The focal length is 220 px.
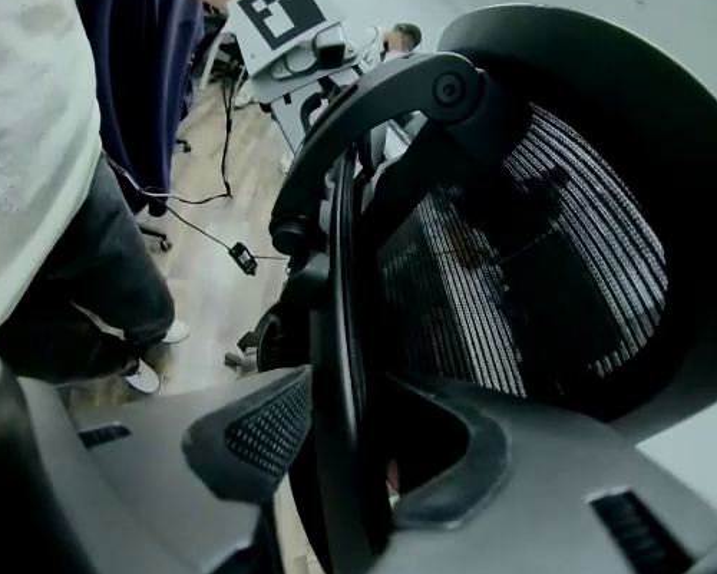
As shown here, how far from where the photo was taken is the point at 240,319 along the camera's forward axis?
3.297 ft

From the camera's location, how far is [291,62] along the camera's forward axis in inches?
4.67

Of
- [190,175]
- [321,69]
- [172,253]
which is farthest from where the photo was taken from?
[190,175]

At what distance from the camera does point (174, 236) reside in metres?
0.923

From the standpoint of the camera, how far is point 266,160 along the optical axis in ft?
5.219

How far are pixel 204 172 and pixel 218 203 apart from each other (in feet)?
0.994

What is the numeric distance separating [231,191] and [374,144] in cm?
148.8

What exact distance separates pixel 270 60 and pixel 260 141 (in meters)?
2.115

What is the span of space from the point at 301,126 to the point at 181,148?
177.4 centimetres

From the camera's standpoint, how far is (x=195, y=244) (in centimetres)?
98.9

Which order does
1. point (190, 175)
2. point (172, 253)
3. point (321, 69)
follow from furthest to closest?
point (190, 175)
point (172, 253)
point (321, 69)

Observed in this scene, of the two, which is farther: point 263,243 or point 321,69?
point 263,243

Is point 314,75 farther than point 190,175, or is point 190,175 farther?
point 190,175

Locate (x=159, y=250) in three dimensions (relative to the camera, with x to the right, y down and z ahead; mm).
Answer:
(-1010, -155, 851)

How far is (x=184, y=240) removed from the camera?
95.4 centimetres

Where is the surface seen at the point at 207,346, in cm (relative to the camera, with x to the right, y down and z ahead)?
(-68.0, 28.8, 85.9)

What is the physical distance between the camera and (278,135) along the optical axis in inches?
72.96

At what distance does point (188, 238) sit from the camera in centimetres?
97.1

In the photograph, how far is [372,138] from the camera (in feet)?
0.579

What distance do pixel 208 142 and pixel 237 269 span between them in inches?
46.50

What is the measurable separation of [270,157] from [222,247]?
1091mm

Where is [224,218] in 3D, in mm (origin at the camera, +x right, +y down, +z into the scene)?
(-830, -403, 1155)
